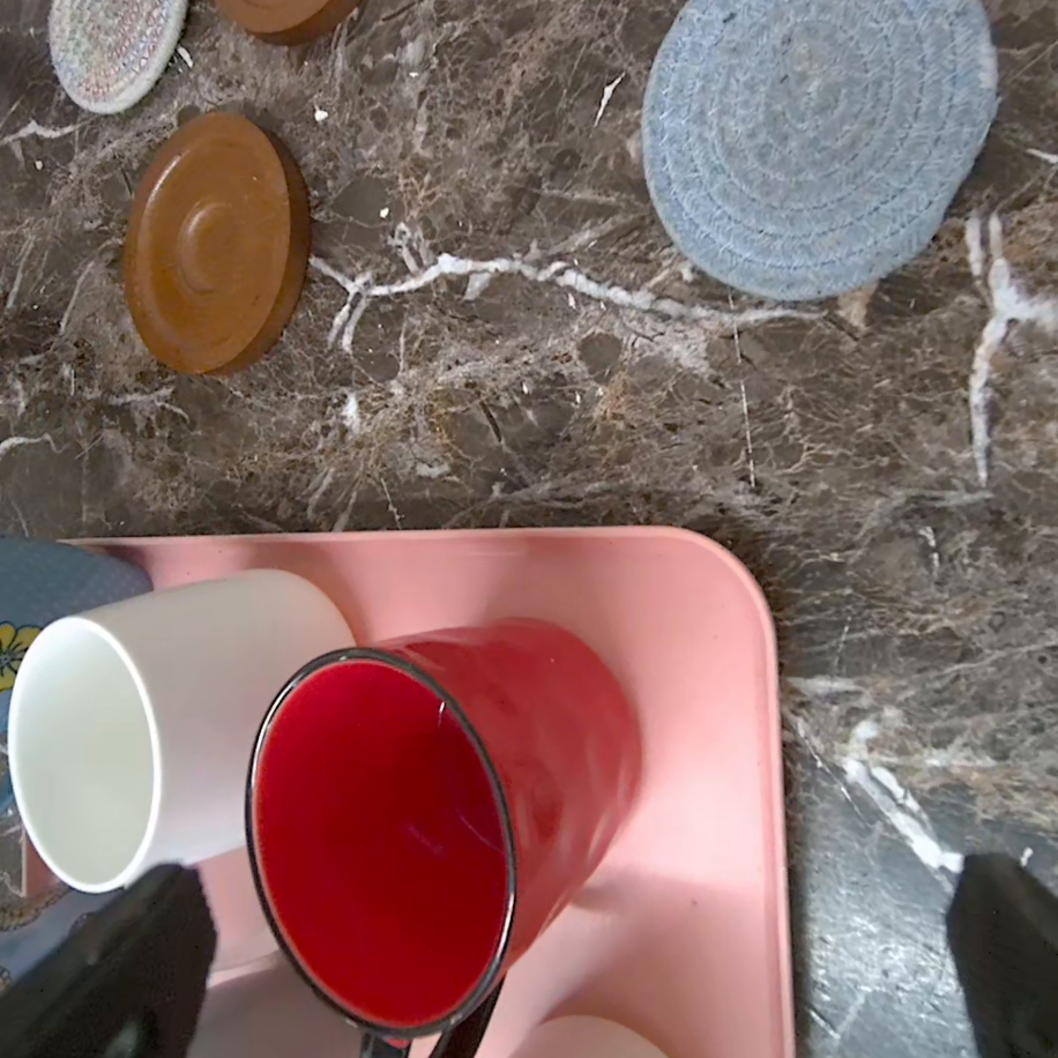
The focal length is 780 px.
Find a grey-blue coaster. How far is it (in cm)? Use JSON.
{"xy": [825, 73], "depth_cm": 23.2}
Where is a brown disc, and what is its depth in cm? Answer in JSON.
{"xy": [216, 251], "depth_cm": 34.8}
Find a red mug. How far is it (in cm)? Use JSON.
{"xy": [432, 895], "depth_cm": 23.3}
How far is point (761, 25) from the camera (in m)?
0.24
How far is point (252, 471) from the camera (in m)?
0.34
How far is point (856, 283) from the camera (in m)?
0.23
